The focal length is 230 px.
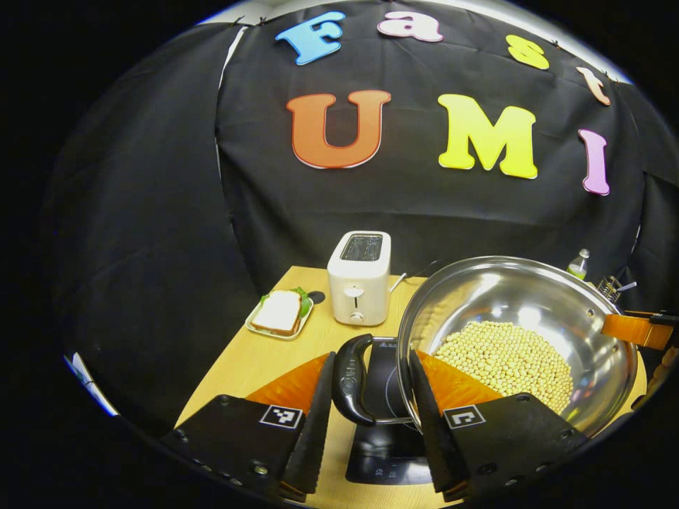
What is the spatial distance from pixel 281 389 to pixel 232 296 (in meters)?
0.74

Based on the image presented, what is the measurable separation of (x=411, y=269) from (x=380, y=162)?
40.3 centimetres

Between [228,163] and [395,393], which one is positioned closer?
[395,393]

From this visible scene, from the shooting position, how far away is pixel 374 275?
1.320 ft

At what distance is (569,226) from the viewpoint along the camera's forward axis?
48.2cm

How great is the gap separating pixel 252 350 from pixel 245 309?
42.9 cm

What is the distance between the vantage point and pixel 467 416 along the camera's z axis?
0.172ft

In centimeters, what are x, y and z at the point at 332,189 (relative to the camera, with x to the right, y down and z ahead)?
(-2.7, -22.0, 65.7)

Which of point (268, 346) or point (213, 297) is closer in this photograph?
point (268, 346)

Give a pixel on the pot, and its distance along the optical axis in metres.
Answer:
(530,297), 0.179 metres

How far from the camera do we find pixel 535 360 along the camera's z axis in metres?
0.13

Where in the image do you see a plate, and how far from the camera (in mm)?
(284,335), 433 mm

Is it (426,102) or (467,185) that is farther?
(467,185)

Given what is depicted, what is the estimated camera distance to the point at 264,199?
0.69 m

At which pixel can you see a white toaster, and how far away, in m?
(358, 277), 0.406 m

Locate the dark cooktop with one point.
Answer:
(391, 447)

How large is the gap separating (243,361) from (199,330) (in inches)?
14.93

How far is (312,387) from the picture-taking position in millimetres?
97

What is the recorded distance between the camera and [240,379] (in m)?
0.34

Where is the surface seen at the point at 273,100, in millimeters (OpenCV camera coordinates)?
(-237, -542, 532)

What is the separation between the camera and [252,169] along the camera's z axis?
64.2cm
